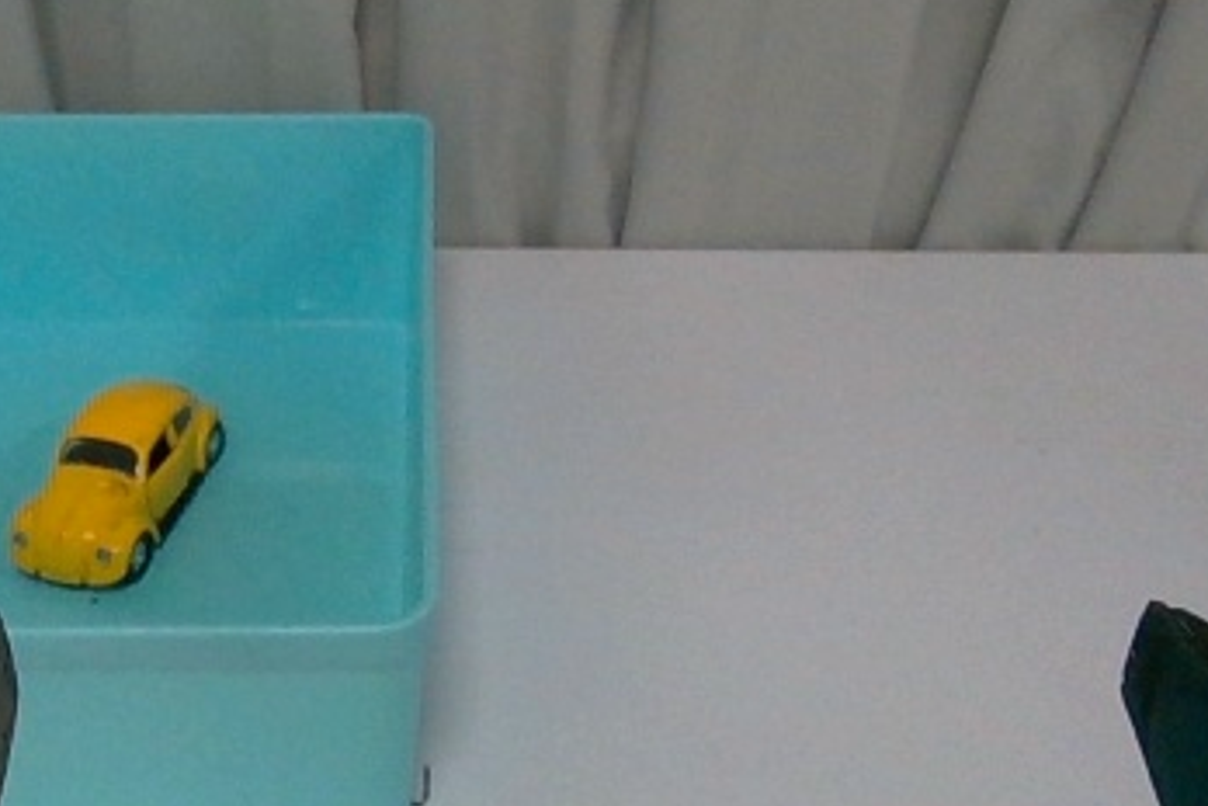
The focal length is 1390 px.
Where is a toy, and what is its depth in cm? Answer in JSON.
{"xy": [137, 449], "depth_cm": 46.7}
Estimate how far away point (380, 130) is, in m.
0.57
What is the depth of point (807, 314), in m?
0.66
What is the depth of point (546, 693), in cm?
44.1
